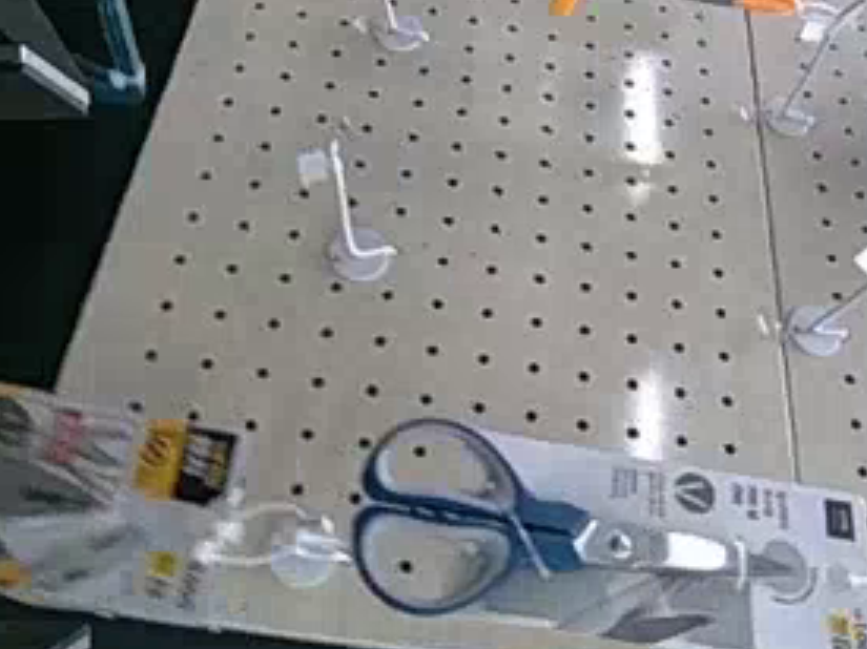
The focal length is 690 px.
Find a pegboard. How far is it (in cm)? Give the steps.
Pixel: (550, 143)
Edges: (105, 259), (767, 259)
Size in the image = 767 − 105 = 662 px
Physical size ≈ 40.0 cm
Depth = focal length × physical size ÷ size in the image = 690 × 40.0 ÷ 662 = 41.7 cm
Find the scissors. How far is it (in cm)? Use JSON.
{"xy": [506, 530], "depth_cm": 25.5}
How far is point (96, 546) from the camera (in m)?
0.243
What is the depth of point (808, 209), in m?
0.460
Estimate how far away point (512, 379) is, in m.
0.379
